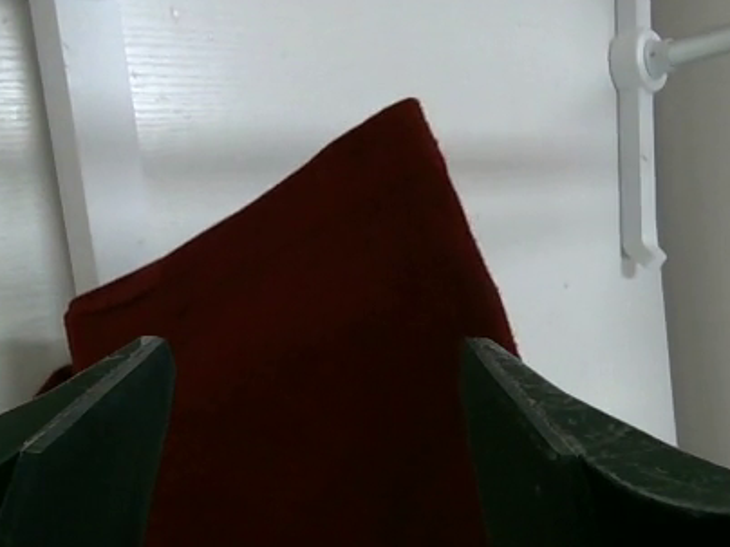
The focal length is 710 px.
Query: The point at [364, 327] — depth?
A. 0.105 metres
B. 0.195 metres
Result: B.
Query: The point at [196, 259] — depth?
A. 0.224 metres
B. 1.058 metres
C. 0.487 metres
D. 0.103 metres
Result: A.
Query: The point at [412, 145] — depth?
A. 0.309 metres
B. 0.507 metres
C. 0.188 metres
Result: C.
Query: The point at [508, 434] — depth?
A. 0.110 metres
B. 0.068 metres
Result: A.
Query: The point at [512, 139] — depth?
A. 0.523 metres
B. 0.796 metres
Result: A.
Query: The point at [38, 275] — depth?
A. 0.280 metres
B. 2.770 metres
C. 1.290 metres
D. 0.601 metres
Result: A.
